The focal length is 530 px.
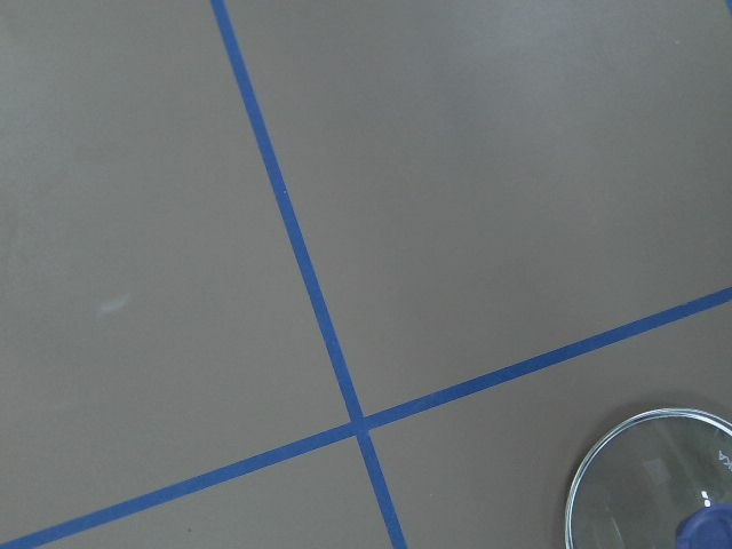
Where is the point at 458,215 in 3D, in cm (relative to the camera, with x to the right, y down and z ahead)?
(7.1, -4.7, 40.8)

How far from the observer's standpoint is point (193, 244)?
1.304ft

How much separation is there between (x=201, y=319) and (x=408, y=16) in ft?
0.93

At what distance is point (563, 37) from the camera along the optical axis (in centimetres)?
42.3

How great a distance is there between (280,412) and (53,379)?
0.548ft

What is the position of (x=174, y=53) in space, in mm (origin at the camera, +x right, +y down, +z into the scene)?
(-147, -172, 408)

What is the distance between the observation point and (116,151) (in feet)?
1.31

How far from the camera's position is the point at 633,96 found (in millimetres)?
422

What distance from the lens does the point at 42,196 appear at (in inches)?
15.56

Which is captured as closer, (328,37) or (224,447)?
(224,447)

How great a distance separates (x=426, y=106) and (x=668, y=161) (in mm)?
197

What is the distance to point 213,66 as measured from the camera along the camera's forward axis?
409mm

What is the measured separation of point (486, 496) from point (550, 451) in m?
0.06

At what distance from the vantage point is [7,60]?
0.40 m

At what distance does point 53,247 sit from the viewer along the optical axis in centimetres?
39.3

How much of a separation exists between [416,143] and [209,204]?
16.5 centimetres

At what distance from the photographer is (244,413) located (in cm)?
39.0

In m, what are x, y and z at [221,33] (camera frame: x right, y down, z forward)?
(-0.112, -0.188, 0.411)

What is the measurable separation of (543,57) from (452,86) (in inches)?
3.06
